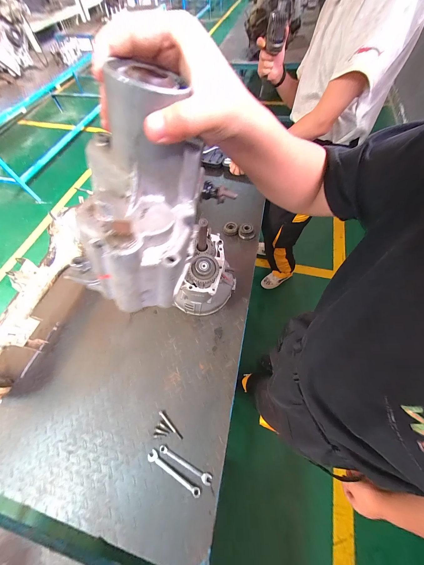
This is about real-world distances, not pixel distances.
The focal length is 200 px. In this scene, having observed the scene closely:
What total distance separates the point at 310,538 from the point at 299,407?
1.26 m

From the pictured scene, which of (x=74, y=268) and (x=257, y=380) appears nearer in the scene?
(x=74, y=268)

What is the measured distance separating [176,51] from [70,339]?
3.116 feet

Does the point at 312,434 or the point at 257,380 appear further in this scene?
the point at 257,380

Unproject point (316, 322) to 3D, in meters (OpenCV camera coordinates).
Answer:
(0.198, 0.077, 0.384)

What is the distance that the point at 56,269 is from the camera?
0.84 metres

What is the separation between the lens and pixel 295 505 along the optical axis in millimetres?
1088

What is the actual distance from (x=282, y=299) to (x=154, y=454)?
125.4cm

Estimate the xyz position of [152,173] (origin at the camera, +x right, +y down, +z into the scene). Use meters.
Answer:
(-0.054, -0.098, 0.182)

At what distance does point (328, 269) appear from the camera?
1699 mm

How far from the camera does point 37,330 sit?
0.83 m

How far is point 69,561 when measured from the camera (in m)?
0.53

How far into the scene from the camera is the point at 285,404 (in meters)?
0.45

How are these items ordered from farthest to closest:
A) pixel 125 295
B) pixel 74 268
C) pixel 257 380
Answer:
1. pixel 257 380
2. pixel 74 268
3. pixel 125 295

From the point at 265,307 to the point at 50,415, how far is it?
1.30m

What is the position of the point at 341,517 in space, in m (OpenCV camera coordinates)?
(0.636, 1.154, 0.994)

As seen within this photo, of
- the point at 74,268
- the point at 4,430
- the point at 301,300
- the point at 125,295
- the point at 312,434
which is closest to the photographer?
the point at 125,295

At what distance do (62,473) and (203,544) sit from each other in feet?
1.52

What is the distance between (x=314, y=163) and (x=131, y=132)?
10.46 inches

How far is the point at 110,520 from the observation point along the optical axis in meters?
0.57

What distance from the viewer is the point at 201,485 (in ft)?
1.90

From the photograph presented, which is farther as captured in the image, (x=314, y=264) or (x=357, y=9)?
(x=314, y=264)

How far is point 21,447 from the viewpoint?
0.67 meters
